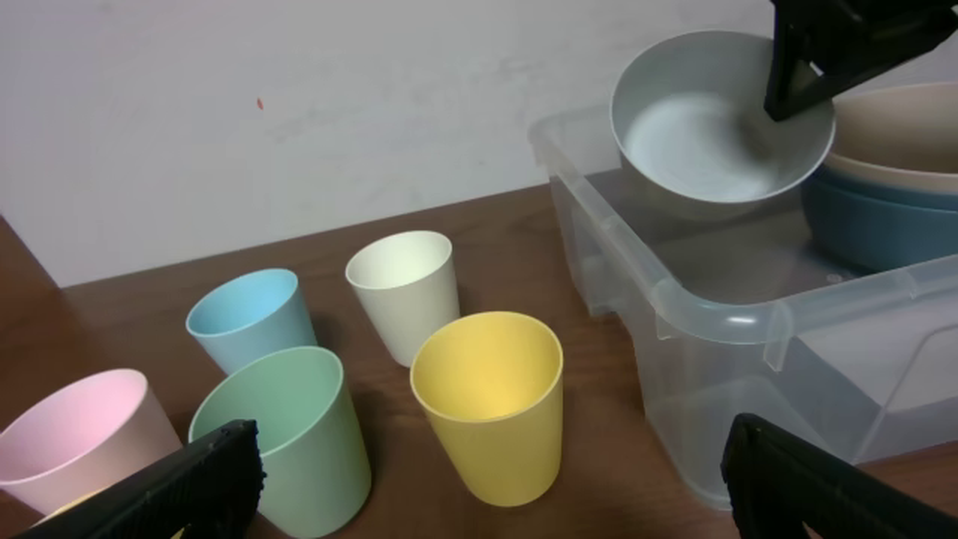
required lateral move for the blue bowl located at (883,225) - right
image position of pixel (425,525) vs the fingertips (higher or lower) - lower
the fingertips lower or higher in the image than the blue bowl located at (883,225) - lower
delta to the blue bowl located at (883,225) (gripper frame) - 10.0 inches to the right, 1.4 inches down, 8.5 inches forward
